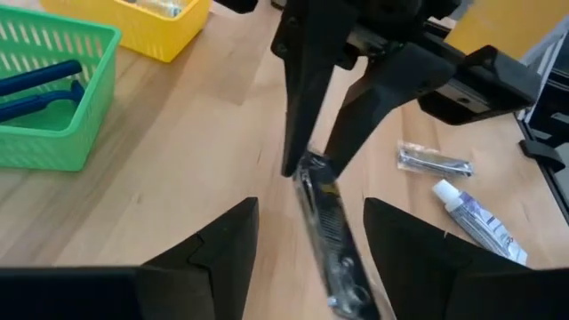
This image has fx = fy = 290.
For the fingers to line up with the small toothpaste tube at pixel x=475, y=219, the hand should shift 0.161m to the right.
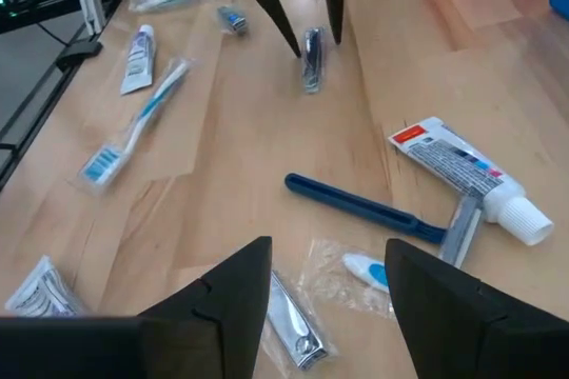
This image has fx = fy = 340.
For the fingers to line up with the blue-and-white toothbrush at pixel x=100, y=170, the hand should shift 0.168m to the left.
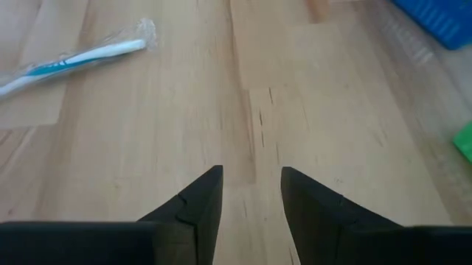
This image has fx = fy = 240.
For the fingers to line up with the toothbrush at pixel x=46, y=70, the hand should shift 0.155m to the left.
